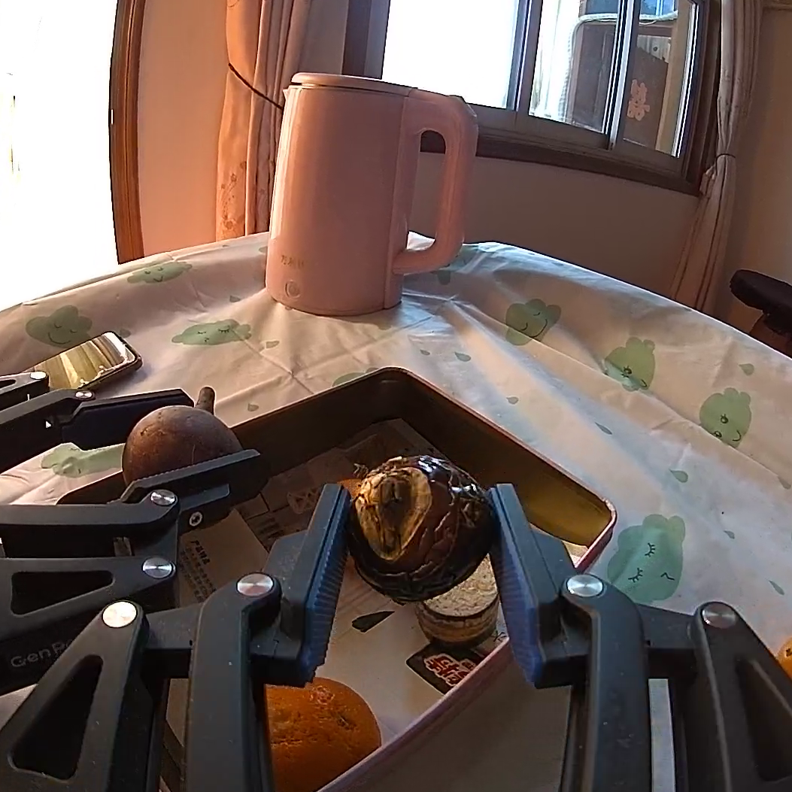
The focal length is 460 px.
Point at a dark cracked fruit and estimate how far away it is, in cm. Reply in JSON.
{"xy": [419, 525], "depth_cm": 9.8}
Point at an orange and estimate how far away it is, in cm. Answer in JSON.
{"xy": [323, 729], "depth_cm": 10.2}
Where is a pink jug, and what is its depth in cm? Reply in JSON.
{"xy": [340, 257], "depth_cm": 39.1}
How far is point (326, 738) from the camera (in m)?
0.100
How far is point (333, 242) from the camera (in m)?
0.383
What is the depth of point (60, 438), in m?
0.131
